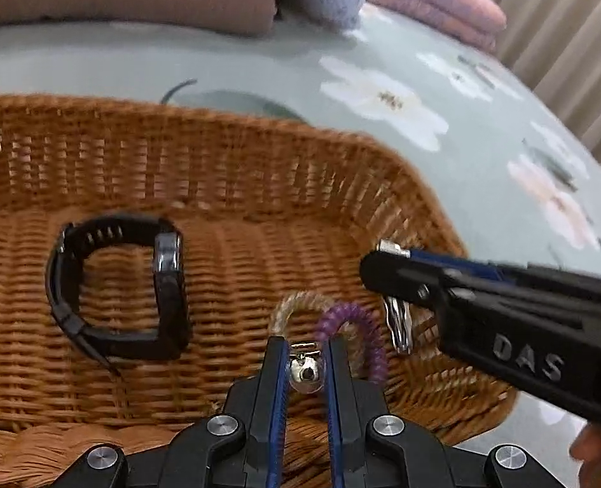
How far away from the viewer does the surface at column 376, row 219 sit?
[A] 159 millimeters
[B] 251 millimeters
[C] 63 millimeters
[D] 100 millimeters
B
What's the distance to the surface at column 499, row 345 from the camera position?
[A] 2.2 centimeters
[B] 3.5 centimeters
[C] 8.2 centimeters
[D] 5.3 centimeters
C
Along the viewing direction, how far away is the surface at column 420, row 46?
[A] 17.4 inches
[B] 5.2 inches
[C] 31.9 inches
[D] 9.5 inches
C
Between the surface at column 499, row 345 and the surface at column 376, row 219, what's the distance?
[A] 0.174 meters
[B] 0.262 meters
A
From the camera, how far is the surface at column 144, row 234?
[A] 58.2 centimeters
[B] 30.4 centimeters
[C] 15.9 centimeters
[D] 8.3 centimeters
C
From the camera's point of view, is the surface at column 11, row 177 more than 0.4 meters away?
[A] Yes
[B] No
B
